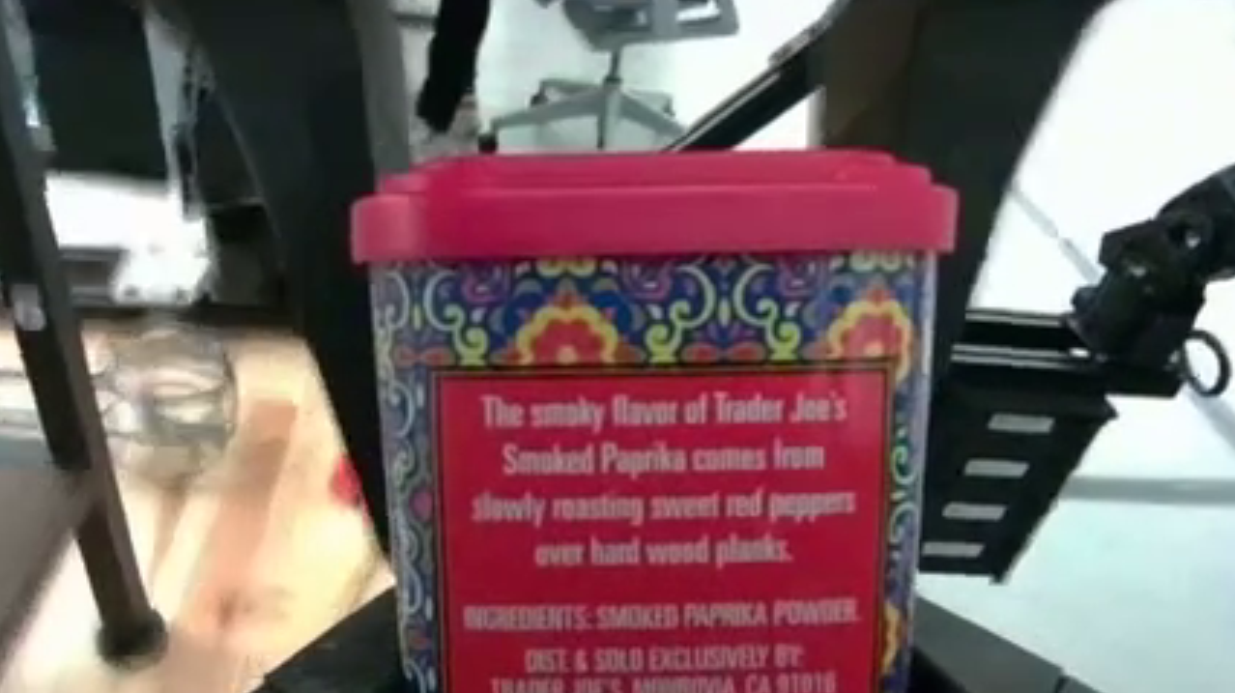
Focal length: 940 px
The lid at column 627, row 204 appears at a camera distance of 6.3 cm.
Tip to tip, the lid at column 627, row 204 measures about 4.2 cm.
